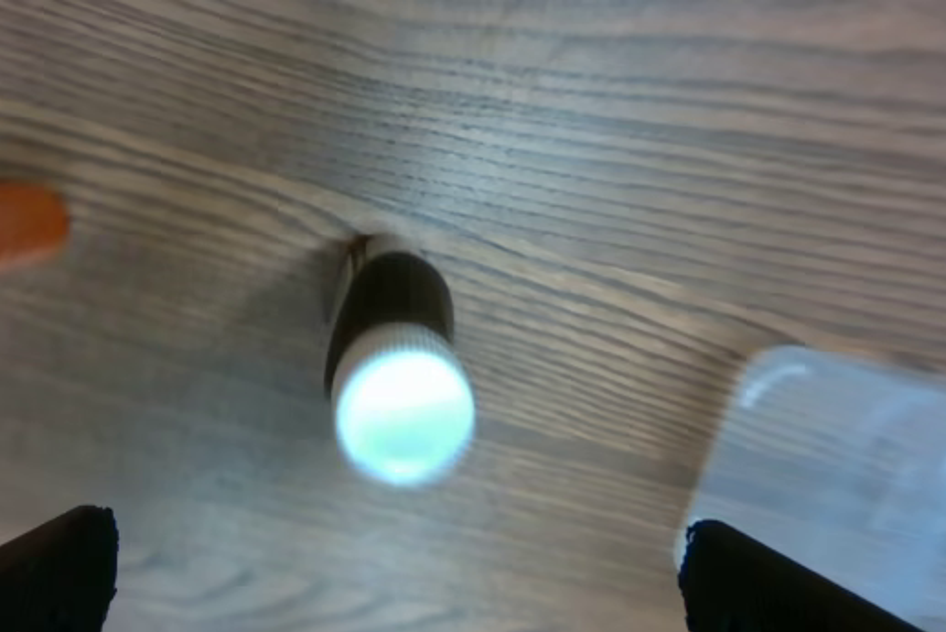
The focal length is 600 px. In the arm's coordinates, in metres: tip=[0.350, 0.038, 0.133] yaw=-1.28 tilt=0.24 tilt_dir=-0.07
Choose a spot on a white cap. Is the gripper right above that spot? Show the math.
White cap: pixel (401, 392)
Going straight down, the gripper lands at: (381, 462)
Gap right in the image ≈ 0.004 m
Gap up in the image ≈ 0.014 m
Image right, in the arm's axes = (cos(yaw), sin(yaw)) = (cos(-1.28), sin(-1.28)) = (0.287, -0.958)
Image up, in the arm's axes = (-sin(yaw), cos(yaw)) = (0.958, 0.287)
Move = gap right × image right + gap up × image up = 0.004 × (0.287, -0.958) + 0.014 × (0.958, 0.287) = (0.015, 0.000) m
Target = tip + move = (0.350, 0.038) + (0.015, 0.000) = (0.365, 0.038) m
Distance to move = √(0.015² + 0.000²) = 0.015 m
Lined up (within 0.02 m)? 0.015 < 0.02, so yes
